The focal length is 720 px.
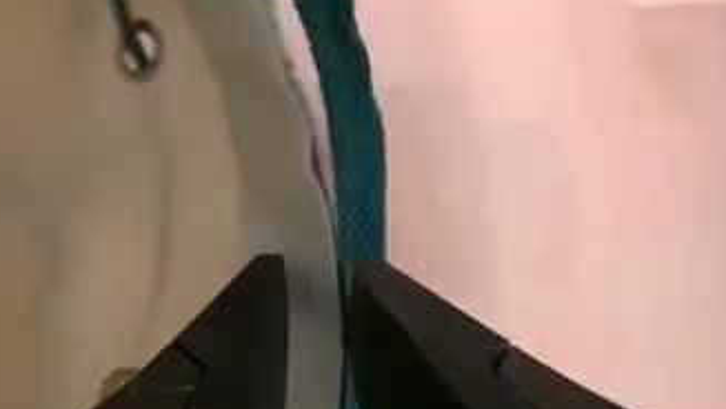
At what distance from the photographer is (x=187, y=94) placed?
0.182 m

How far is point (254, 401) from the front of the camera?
65mm

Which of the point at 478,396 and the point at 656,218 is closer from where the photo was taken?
the point at 478,396

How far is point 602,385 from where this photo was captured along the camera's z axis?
202mm

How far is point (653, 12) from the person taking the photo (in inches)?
8.40

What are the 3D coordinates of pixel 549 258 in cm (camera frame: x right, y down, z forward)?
(4.8, 1.4, 20.1)

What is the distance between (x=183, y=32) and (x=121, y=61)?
0.020 meters

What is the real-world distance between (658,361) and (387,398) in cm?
14.2

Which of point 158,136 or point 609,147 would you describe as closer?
point 158,136

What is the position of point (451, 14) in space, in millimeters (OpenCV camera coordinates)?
(23, -52, 201)

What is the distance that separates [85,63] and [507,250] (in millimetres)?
122

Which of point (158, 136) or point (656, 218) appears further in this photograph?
point (656, 218)

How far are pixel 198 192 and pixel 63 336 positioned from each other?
0.165 ft

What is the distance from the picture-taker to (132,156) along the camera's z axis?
0.608ft

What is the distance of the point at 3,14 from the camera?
0.176m

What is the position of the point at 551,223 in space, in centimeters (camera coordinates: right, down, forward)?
(4.9, 0.5, 20.2)

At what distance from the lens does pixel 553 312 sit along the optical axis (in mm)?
200

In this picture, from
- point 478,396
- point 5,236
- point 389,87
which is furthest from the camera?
point 389,87

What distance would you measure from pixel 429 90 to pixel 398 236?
4.0 centimetres

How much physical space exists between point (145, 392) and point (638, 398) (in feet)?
0.556

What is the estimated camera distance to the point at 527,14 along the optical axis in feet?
0.673

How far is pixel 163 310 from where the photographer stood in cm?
18.5

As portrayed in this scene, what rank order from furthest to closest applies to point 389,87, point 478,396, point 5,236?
1. point 389,87
2. point 5,236
3. point 478,396
